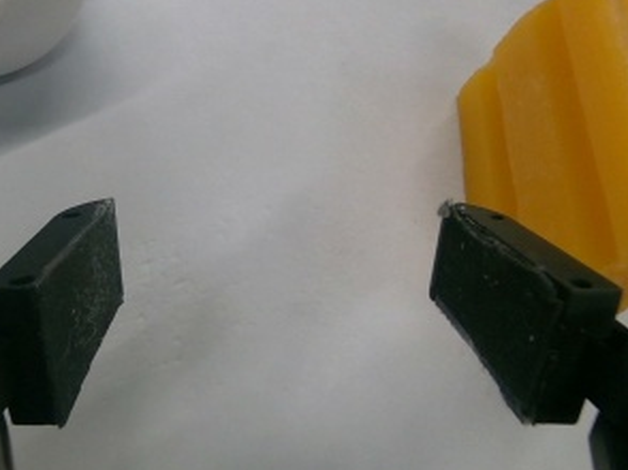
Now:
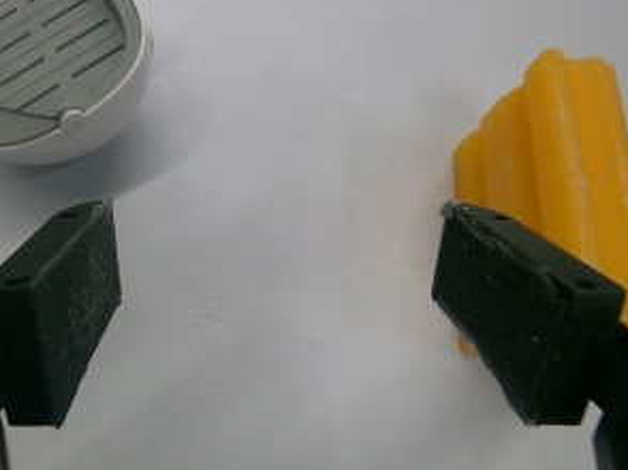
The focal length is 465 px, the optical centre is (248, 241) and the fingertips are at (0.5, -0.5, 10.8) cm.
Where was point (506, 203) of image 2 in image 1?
[535, 133]
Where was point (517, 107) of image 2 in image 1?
[547, 23]
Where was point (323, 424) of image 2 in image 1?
[311, 407]
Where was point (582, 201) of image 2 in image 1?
out of view
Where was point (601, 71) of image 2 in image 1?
out of view
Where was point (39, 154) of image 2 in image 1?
out of view
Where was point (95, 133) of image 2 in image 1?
[21, 37]
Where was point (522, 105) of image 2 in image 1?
[553, 19]
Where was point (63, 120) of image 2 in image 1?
out of view
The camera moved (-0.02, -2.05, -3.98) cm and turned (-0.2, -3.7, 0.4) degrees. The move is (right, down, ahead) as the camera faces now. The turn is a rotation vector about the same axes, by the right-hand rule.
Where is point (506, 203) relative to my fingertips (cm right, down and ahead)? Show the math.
Same point in image 1: (535, 133)
Lens distortion: small
With the camera's turn undone = (535, 133) rotated by (0.2, 3.7, -0.4) degrees = (578, 124)
Disparity in y = 124 − 203 = -79 px
Pixels from centre = 124 − 241 = -117 px
Depth = (focal length × move down − pixels from centre × move ahead) / disparity = (465 × (-2.05) − (-117) × (-3.98)) / (-79) = (-953.25 − 465.66) / (-79) = -1418.91 / (-79) = 18.0 cm
Right of the camera = (x − centre x) × depth / focal length = (506 − 248) × 18.0 / 465 = 10.0 cm
Down from the camera = (y − centre y) × depth / focal length = (203 − 241) × 18.0 / 465 = -1.5 cm
Offset = (right, down, depth) − fingertips = (10.0, -1.5, 18.0) − (0.5, -0.5, 10.8) = (9.5, -1.0, 7.2) cm
Between the fingers? no
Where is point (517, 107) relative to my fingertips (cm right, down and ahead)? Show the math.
Same point in image 1: (547, 23)
Lens distortion: small
With the camera's turn undone = (547, 23) rotated by (0.2, 3.7, -0.4) degrees = (590, 9)
Disparity in y = 9 − 107 = -98 px
Pixels from centre = 9 − 241 = -232 px
Depth = (focal length × move down − pixels from centre × move ahead) / disparity = (465 × (-2.05) − (-232) × (-3.98)) / (-98) = (-953.25 − 923.36) / (-98) = -1876.61 / (-98) = 19.1 cm
Right of the camera = (x − centre x) × depth / focal length = (517 − 248) × 19.1 / 465 = 11.0 cm
Down from the camera = (y − centre y) × depth / focal length = (107 − 241) × 19.1 / 465 = -5.5 cm
Offset = (right, down, depth) − fingertips = (11.0, -5.5, 19.1) − (0.5, -0.5, 10.8) = (10.5, -5.0, 8.3) cm
Between the fingers? no
